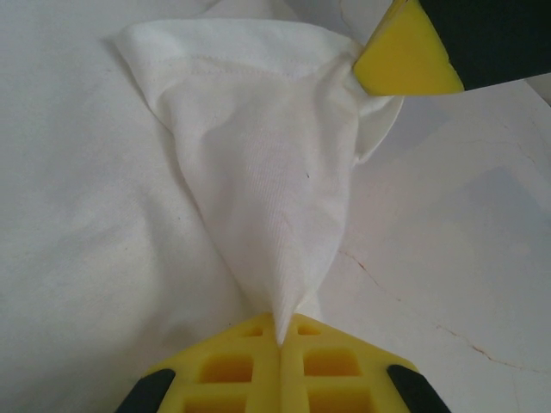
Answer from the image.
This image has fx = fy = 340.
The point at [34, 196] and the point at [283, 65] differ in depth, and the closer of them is the point at [34, 196].
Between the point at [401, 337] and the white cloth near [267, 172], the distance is 9.2cm.
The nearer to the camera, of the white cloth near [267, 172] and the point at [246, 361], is the point at [246, 361].
